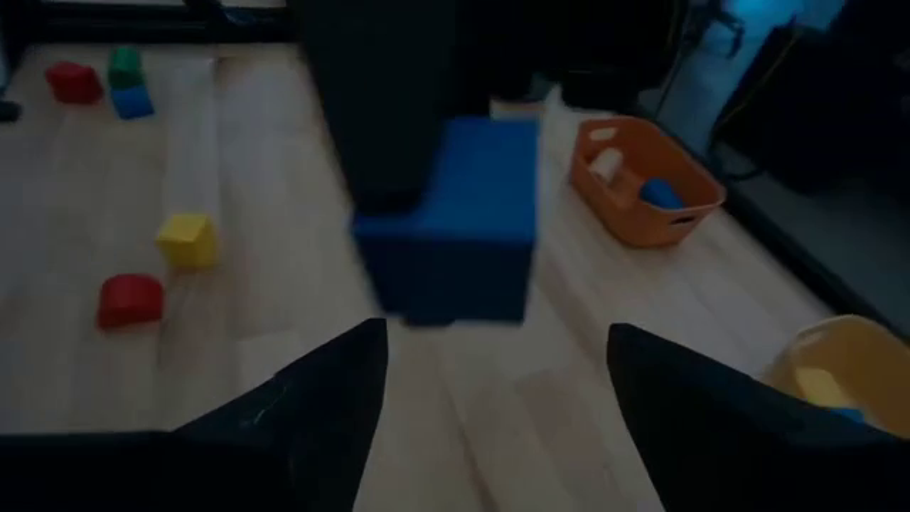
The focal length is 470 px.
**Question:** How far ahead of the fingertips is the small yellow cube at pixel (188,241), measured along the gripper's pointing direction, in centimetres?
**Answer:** 23 centimetres

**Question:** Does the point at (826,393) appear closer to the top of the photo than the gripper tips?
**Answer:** nope

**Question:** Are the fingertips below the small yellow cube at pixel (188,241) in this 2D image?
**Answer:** yep

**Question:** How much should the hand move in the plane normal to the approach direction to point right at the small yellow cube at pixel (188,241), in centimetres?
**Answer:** 21 centimetres to the left, 5 centimetres down

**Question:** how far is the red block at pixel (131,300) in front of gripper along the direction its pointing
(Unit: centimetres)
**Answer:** 19 centimetres

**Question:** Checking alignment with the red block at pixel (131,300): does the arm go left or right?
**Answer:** left

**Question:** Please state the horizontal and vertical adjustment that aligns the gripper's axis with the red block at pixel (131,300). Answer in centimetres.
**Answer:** 24 centimetres to the left, 8 centimetres down

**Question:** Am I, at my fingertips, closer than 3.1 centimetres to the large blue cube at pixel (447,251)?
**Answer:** nope

